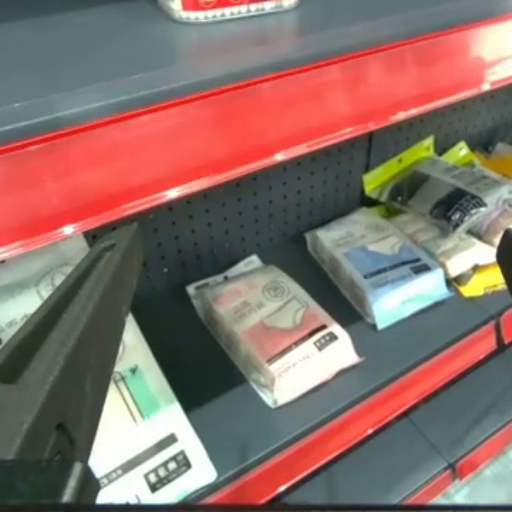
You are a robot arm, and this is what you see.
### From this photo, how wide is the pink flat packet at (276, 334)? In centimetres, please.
about 12.7 cm

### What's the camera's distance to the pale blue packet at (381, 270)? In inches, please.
about 25.5 in

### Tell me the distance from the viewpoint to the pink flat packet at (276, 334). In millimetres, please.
about 581 mm

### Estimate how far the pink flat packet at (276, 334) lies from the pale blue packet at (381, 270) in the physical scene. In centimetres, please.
about 17.6 cm

